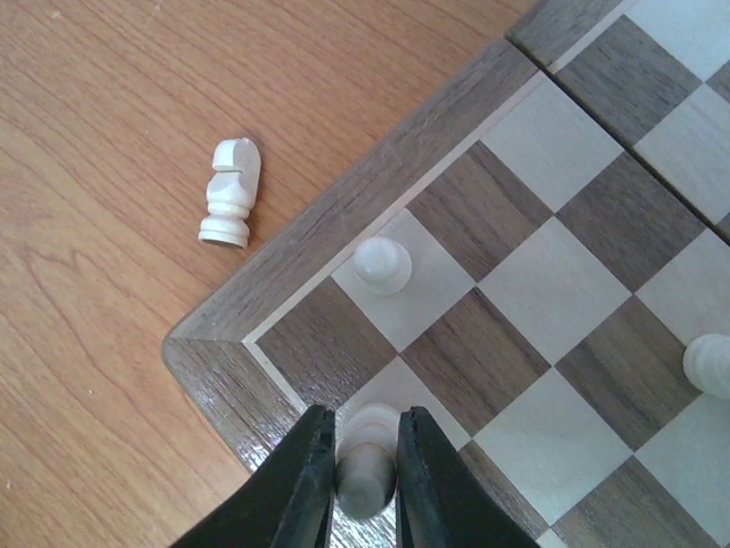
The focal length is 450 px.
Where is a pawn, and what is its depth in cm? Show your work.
Location: (705, 360)
Edge pixels: (706, 335), (706, 392)
Span in pixels = 392 - 335 = 57 px
Actual span ≈ 1.5 cm
Depth = focal length · actual span / span in pixels = 450 · 1.5 / 57 = 11.8 cm
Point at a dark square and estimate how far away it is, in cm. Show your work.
Location: (325, 347)
Edge pixels: (292, 310), (360, 387)
Span in pixels = √((360 - 292)² + (387 - 310)²) = 103 px
Actual span ≈ 3.0 cm
Depth = focal length · actual span / span in pixels = 450 · 3.0 / 103 = 13.1 cm
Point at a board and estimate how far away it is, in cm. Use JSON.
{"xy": [572, 268], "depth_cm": 12.5}
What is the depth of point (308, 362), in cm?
13.1
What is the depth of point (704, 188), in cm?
12.3
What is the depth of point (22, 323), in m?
0.170
